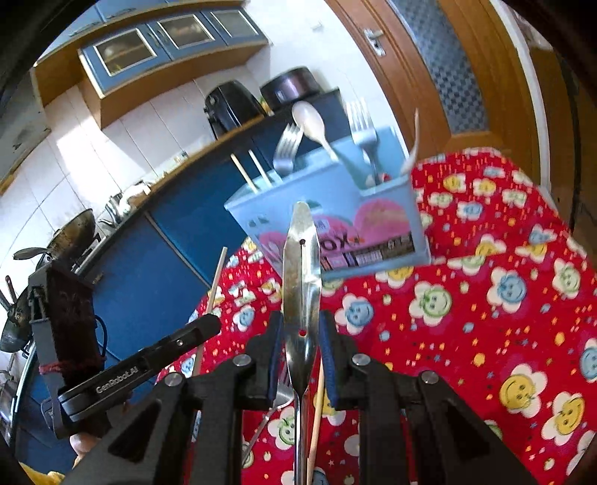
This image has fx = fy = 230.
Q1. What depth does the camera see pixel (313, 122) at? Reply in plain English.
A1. It's 8.6 in away.

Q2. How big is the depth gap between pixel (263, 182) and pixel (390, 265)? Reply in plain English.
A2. Around 1.9 in deeper.

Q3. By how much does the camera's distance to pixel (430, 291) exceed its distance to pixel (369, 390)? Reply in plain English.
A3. Just about 4.4 in.

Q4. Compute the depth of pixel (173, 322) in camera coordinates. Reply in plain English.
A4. 23.7 in.

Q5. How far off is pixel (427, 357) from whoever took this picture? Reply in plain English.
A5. Maybe 5.7 in.

